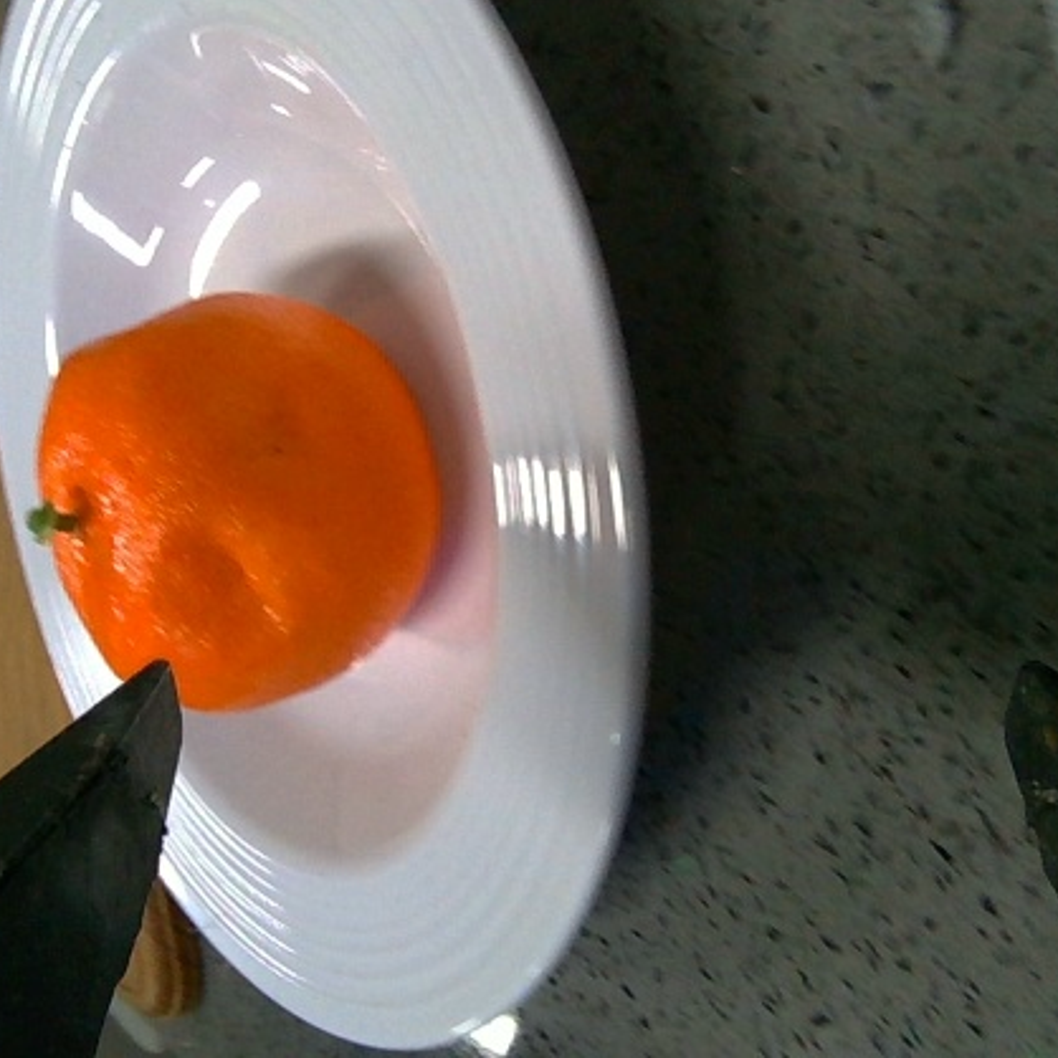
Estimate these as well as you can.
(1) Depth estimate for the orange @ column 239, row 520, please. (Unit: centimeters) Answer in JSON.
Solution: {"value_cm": 14.8}
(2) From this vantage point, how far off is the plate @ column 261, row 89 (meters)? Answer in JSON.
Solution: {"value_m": 0.179}
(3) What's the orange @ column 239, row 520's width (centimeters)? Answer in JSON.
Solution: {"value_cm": 6.5}
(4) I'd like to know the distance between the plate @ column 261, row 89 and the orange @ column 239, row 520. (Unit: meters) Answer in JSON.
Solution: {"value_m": 0.081}
